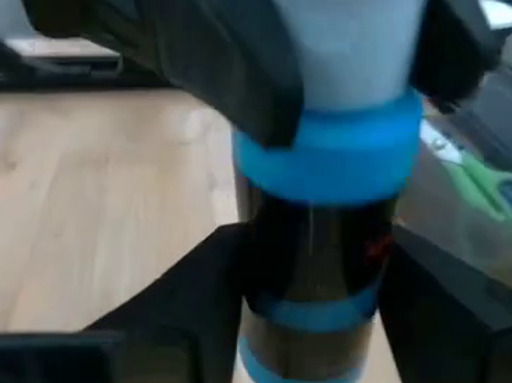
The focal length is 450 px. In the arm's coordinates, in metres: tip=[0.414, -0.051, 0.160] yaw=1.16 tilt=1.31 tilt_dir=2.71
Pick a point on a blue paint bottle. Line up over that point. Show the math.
Blue paint bottle: pixel (323, 190)
Spot straight below the gripper: below the image
Gap right in the image: about -0.004 m
Gap up in the image: about -0.024 m, after correcting for the viewing angle (in raw pixels, the point is above the landing spot)
Image right, in the arm's axes = (cos(yaw), sin(yaw)) = (cos(1.16), sin(1.16)) = (0.399, 0.917)
Image up, in the arm's axes = (-sin(yaw), cos(yaw)) = (-0.917, 0.399)
Move = gap right * image right + gap up * image up = -0.004 * (0.399, 0.917) + (-0.024) * (-0.917, 0.399) = (0.020, -0.013) m
Goal = tip + move = (0.414, -0.051) + (0.020, -0.013) = (0.434, -0.064) m
Distance to move = sqrt(0.020^2 + (-0.013)^2) = 0.024 m
Lined up before moving (within 0.02 m)? 0.024 >= 0.02, so no
